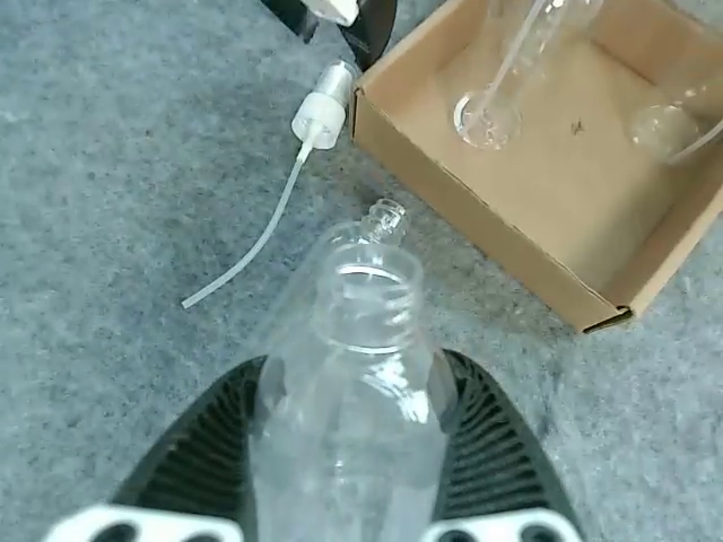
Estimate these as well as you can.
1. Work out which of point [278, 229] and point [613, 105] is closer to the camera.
point [278, 229]
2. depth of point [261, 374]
about 11.5 cm
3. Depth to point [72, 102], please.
about 25.6 cm
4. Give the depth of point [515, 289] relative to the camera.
about 24.3 cm
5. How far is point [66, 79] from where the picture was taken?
about 26.0 cm
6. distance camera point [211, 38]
about 27.6 cm
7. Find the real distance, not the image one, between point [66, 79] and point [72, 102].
about 1.5 cm
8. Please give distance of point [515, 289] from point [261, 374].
about 15.9 cm
